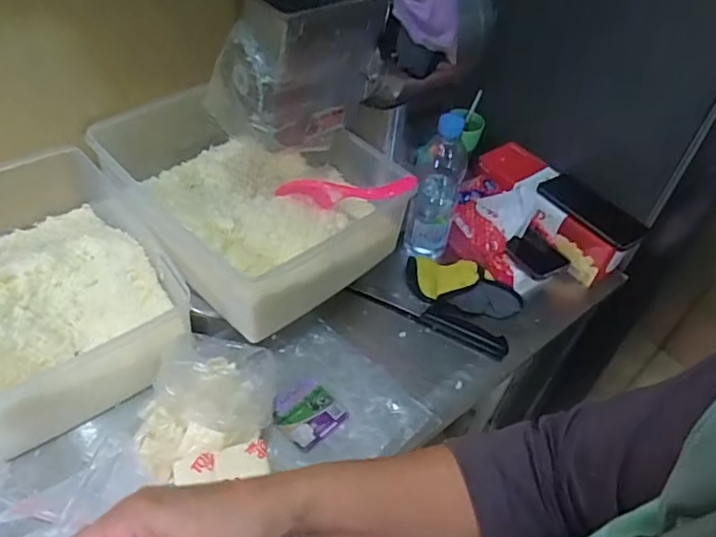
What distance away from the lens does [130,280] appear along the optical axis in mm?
720

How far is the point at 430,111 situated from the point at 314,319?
1.140ft

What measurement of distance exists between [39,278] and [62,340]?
0.327 feet

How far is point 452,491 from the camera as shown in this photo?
14.99 inches

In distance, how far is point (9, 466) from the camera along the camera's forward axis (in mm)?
592

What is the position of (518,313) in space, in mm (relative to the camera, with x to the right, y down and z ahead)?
(231, 65, 833)

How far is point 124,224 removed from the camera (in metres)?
0.75

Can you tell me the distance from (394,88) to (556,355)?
0.60 m

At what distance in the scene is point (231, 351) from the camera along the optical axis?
0.68m

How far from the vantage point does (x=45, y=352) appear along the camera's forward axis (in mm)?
675

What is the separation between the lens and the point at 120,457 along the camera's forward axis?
553 millimetres

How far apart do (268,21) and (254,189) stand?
28.8 cm

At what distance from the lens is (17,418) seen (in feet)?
1.89

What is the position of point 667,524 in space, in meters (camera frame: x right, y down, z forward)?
(0.132, 0.109, 0.249)

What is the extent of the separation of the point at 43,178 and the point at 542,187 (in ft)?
2.49

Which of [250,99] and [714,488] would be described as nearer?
[714,488]

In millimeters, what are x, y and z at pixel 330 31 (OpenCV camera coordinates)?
(-30, -260, 625)

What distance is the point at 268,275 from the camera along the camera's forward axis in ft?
2.01

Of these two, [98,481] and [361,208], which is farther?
[361,208]

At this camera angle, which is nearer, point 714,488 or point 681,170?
point 714,488

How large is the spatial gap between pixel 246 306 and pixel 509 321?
0.39m

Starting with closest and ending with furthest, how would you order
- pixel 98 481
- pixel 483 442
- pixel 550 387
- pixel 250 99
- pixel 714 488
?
pixel 714 488 < pixel 483 442 < pixel 98 481 < pixel 250 99 < pixel 550 387

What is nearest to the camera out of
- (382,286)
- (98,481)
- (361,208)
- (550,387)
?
(98,481)
